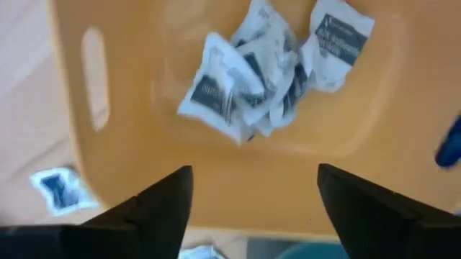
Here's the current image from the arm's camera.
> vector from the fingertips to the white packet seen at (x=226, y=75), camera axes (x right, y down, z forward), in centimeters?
(-1.3, -4.9, 1.3)
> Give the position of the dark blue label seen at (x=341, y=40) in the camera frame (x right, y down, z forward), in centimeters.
(6.6, -5.5, 14.0)
